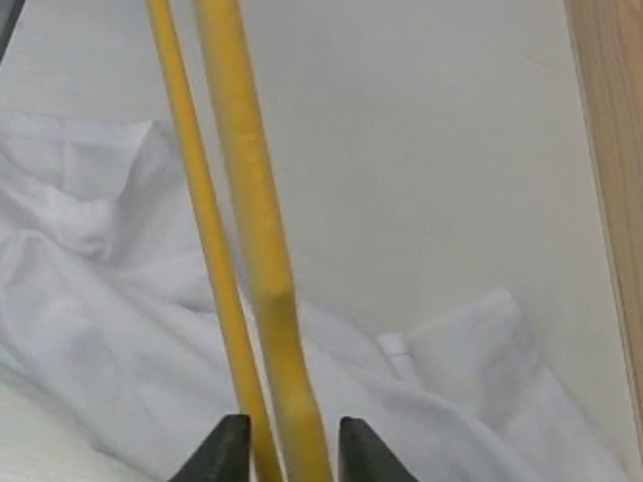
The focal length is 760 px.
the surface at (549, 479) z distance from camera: 16.5 in.
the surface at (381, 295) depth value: 17.3 in.
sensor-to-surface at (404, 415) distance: 14.6 in.
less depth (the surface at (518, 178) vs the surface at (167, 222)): The surface at (167, 222).
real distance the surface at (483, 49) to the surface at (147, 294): 11.0 in.
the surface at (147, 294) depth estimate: 14.9 in.
